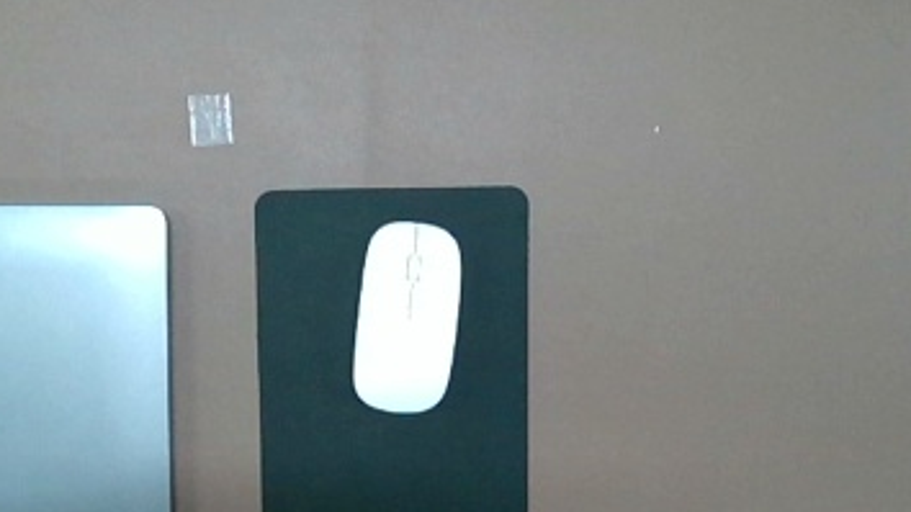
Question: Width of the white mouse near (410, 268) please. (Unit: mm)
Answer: To fit around the white mouse near (410, 268), the fingers should spread 60 mm.

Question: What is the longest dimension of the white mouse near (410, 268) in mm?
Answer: Taking its longest dimension, the white mouse near (410, 268) measures about 114 mm.

